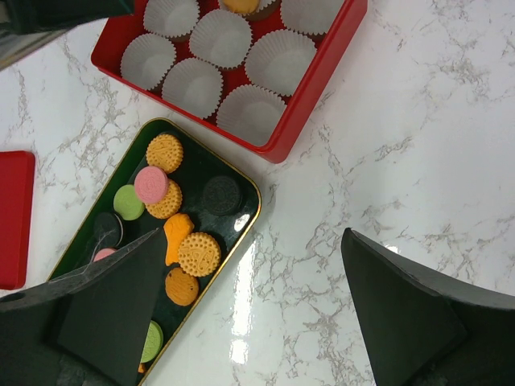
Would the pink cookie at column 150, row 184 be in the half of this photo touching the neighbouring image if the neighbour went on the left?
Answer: yes
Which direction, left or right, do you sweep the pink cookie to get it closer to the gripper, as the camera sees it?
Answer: right
